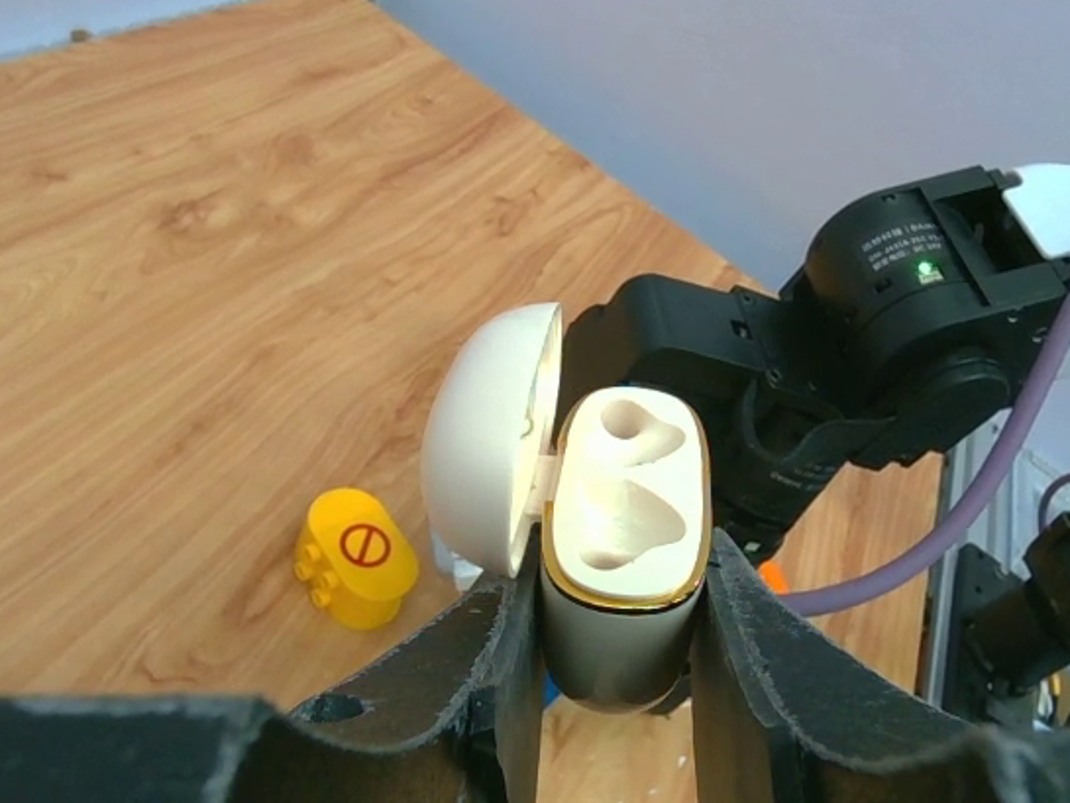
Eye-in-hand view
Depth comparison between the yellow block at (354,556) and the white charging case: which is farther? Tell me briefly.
the yellow block

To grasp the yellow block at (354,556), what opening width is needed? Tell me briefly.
Approximately 2.2in.

